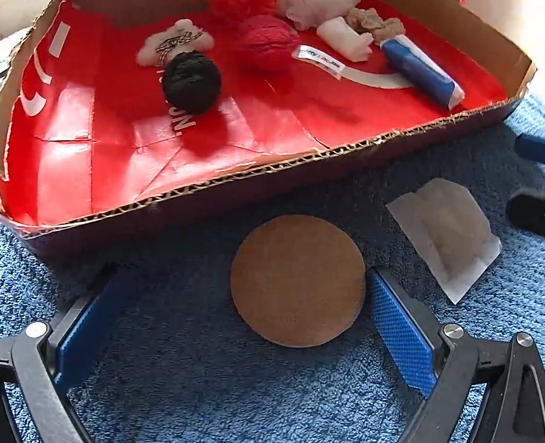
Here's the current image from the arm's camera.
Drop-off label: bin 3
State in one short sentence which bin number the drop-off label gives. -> The label gives bin 3.
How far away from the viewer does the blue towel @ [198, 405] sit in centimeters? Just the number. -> 8.9
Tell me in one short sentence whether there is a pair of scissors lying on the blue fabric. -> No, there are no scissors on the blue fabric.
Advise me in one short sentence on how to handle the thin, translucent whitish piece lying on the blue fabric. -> Pinch it lightly by an edge and lift slowly so it doesn't tear or crumple.
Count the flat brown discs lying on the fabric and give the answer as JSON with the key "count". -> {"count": 1}
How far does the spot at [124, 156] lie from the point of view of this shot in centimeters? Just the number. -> 13.1
